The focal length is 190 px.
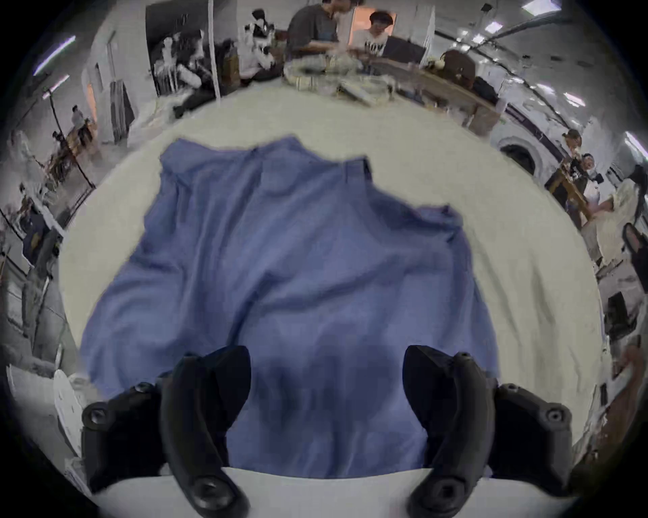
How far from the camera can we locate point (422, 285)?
0.150 metres

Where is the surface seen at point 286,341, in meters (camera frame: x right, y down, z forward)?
(-0.026, 0.056, 0.121)

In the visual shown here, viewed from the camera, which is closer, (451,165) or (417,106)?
(451,165)

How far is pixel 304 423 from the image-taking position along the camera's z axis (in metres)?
0.097

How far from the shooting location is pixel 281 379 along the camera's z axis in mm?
109

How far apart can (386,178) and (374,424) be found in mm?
246

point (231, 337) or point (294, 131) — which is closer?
point (231, 337)

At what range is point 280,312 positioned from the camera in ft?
0.425

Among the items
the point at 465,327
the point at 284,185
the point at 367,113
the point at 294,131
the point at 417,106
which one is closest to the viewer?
the point at 465,327

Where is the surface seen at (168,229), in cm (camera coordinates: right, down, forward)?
(-15.1, -2.9, 14.5)

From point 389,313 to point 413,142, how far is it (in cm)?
32.4

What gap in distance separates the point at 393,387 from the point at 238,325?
11.9cm

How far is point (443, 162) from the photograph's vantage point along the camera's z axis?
27.3 centimetres

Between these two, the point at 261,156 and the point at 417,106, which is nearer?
the point at 261,156

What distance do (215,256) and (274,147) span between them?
0.167 metres

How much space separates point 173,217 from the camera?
152mm

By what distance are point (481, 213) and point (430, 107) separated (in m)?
1.689

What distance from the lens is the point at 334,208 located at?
17.8 centimetres

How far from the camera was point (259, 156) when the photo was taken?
206 millimetres

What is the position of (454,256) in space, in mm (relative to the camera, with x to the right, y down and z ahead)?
(134, -3, 170)

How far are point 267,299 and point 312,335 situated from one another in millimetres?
41

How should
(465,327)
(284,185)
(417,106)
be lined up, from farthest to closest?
1. (417,106)
2. (284,185)
3. (465,327)

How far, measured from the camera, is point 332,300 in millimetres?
137
